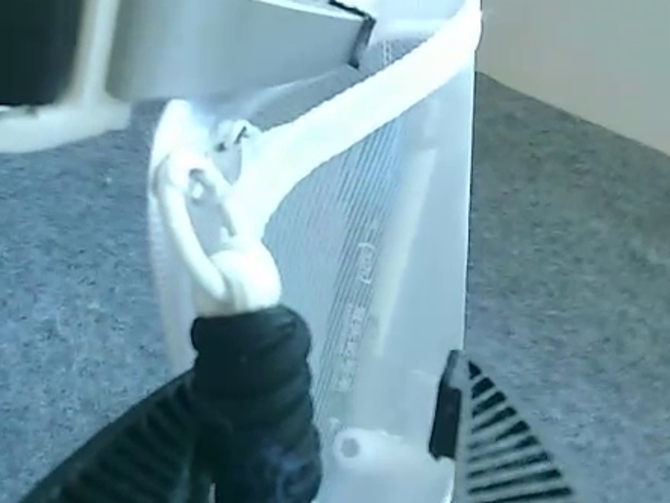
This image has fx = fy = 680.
Input: I need to know: is the spot at pixel (634, 94) over 10 in from the camera? Write 1 for yes and 0 for no.
Output: 1
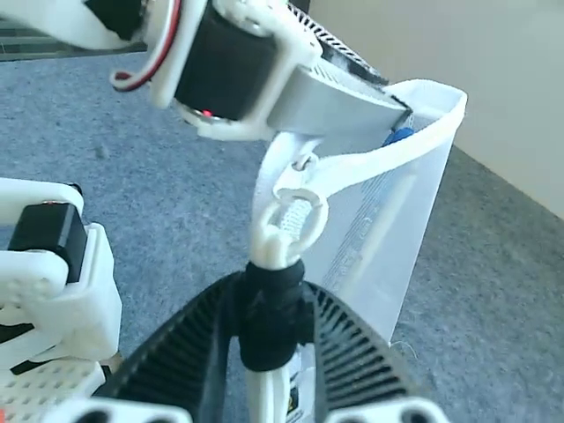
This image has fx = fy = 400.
Input: I need to know: is the spot at pixel (508, 404) over 19 in from the camera? Write 1 for yes and 0 for no.
Output: 0
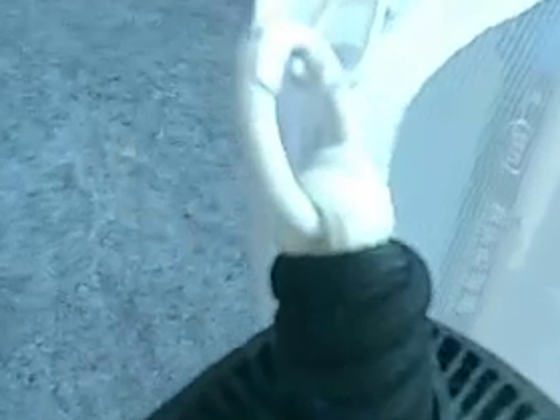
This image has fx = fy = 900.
Input: I need to know: is the spot at pixel (324, 334) over 2 in from the camera? Write 1 for yes and 0 for no.
Output: 1
